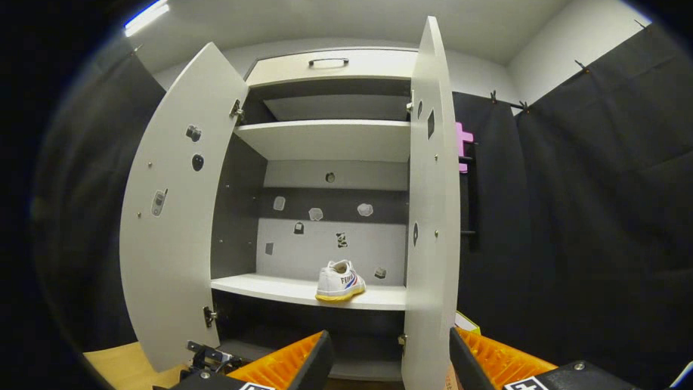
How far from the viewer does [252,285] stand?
539 millimetres

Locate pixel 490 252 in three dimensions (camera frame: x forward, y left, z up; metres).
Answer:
(0.790, -0.550, -0.247)

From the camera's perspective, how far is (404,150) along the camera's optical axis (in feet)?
2.37

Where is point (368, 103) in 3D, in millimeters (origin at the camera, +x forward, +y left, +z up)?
(713, -58, 329)

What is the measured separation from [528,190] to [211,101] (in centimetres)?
118.6

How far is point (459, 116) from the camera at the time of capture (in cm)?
100.6

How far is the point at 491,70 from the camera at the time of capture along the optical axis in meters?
1.56

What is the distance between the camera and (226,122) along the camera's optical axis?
1.788ft

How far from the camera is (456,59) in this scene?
1.63m

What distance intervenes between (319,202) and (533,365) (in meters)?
0.79

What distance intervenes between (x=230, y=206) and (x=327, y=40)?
79.45 inches

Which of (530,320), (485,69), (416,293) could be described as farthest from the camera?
(485,69)

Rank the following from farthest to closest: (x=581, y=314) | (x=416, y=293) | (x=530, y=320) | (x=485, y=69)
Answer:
(x=485, y=69) → (x=530, y=320) → (x=581, y=314) → (x=416, y=293)

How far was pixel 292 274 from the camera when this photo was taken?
0.77 metres

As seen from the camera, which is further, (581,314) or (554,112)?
(554,112)

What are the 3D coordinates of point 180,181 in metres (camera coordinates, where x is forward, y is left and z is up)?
(0.411, 0.344, 0.042)

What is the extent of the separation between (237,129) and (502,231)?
3.290 ft

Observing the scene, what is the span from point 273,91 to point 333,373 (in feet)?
2.76

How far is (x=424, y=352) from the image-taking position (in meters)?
0.23

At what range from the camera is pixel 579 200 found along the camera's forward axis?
56.6cm

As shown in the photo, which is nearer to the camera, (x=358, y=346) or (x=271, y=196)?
(x=358, y=346)

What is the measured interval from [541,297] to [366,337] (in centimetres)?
69.3
